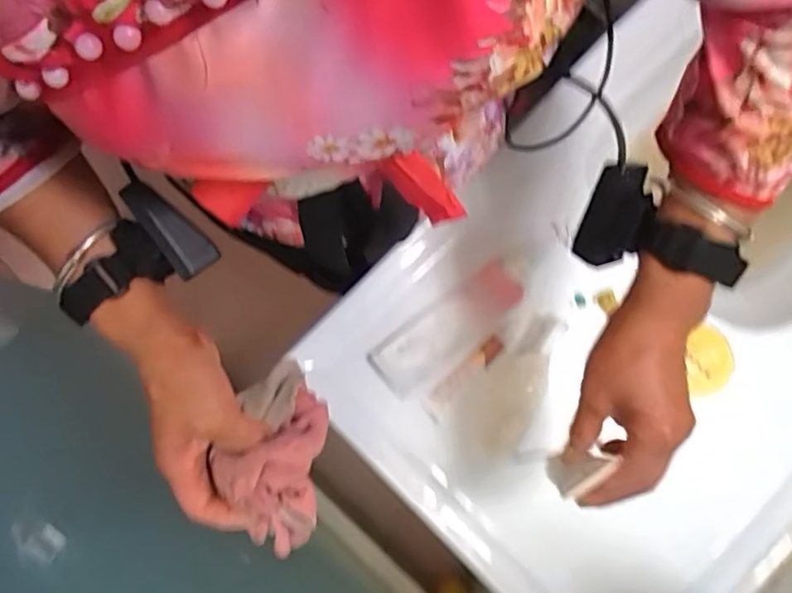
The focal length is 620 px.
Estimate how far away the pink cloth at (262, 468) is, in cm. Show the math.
Edge pixels: (283, 359), (282, 558)
Real size ≈ 13.9 cm
Size in the image = √((283 - 282)² + (558 - 359)²) = 199 px
Depth = focal length · real size / size in the image = 620 · 13.9 / 199 = 43.3 cm
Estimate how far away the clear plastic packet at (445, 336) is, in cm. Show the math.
Edge pixels: (384, 383), (514, 276)
Real size ≈ 16.7 cm
Size in the image = √((514 - 384)² + (383 - 276)²) = 168 px
Depth = focal length · real size / size in the image = 620 · 16.7 / 168 = 61.6 cm
